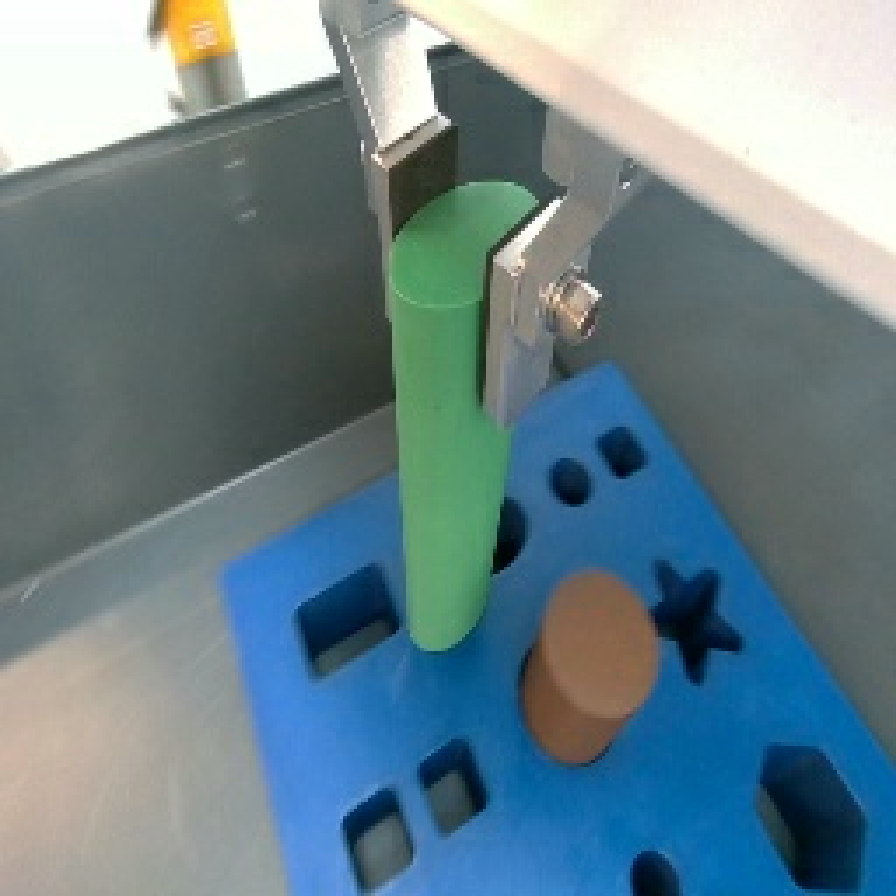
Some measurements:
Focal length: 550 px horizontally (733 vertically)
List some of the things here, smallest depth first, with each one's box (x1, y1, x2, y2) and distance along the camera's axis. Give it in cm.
- brown cylinder: [522, 570, 658, 763]; 18.7 cm
- blue shape sorting board: [224, 368, 896, 896]; 21.7 cm

